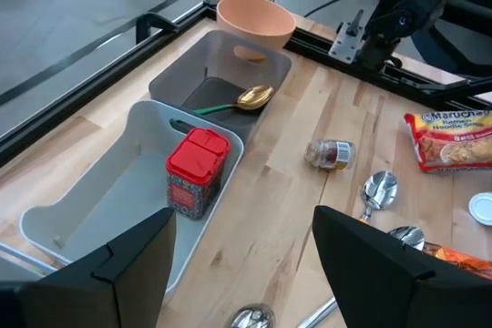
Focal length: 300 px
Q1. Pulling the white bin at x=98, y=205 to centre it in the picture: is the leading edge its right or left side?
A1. right

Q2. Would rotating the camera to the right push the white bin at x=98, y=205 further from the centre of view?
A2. yes

